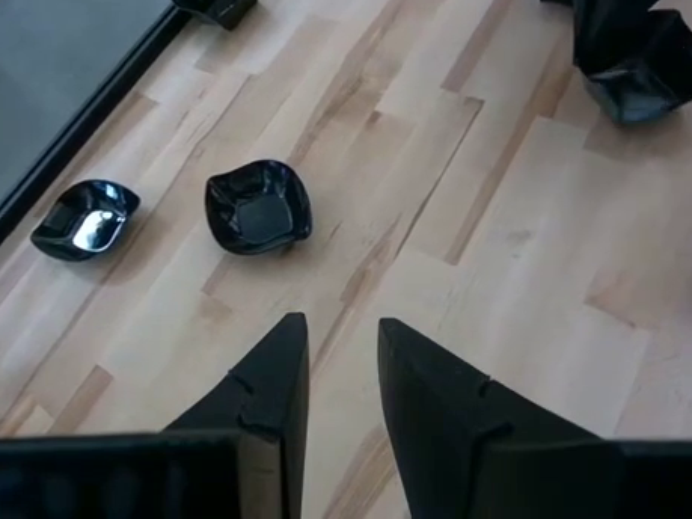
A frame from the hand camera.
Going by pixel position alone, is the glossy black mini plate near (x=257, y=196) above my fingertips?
Yes.
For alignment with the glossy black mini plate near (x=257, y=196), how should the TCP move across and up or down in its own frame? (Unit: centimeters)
5.1 cm left, 4.4 cm down.
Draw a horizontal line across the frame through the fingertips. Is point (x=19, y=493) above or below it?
Below.
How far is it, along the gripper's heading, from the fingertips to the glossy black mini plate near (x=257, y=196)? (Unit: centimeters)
31.7 cm.
